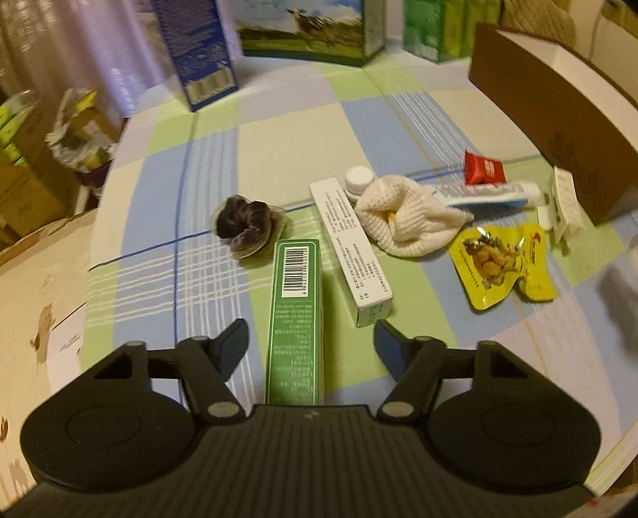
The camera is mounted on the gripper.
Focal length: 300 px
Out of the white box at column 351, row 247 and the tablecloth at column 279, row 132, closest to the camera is the white box.
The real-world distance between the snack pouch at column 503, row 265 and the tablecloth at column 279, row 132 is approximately 302 millimetres.
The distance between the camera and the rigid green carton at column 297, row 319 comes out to 175 millimetres.
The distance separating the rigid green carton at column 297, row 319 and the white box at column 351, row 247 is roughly 72 millimetres.
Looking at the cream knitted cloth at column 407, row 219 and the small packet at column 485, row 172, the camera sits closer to the cream knitted cloth.
